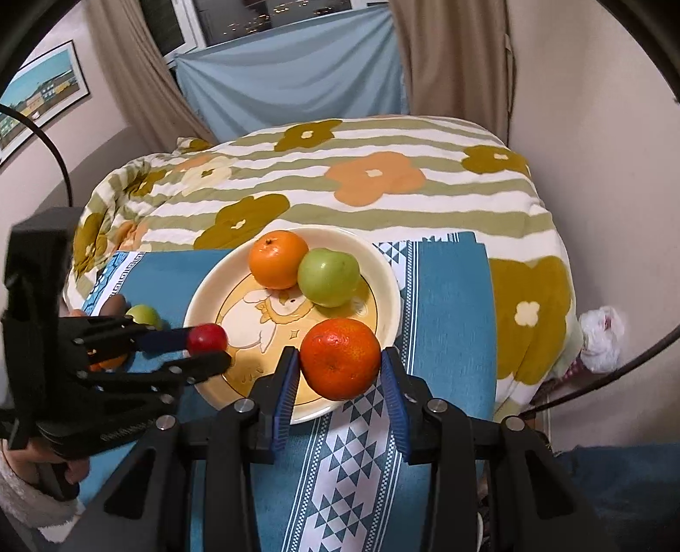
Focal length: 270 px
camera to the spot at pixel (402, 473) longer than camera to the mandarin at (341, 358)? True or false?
True
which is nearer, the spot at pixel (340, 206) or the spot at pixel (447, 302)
The spot at pixel (447, 302)
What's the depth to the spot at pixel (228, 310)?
26.1 cm
